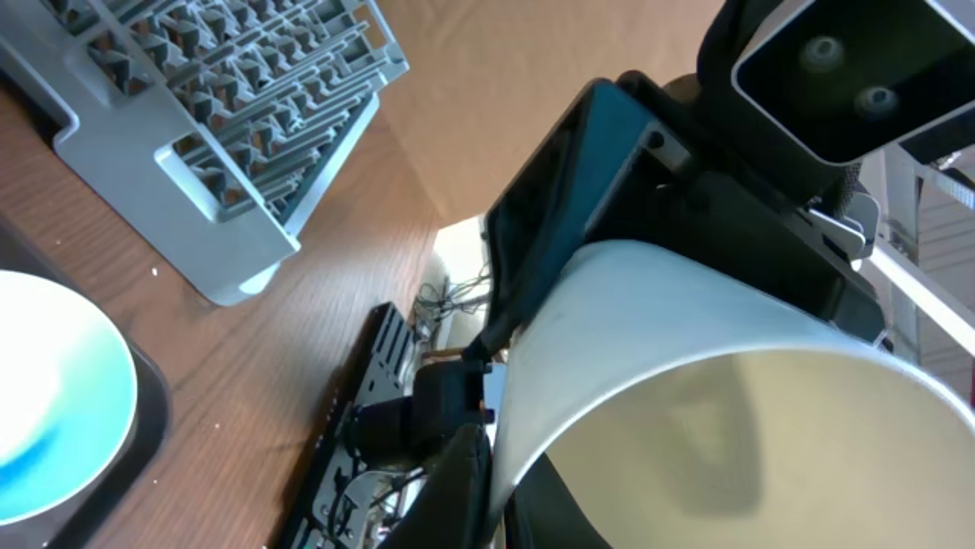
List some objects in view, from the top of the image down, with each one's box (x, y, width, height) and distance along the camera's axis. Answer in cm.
- gray plastic dish rack: [0, 0, 408, 305]; 46.4 cm
- black tray: [0, 217, 171, 332]; 27.4 cm
- white bowl: [0, 271, 137, 254]; 28.5 cm

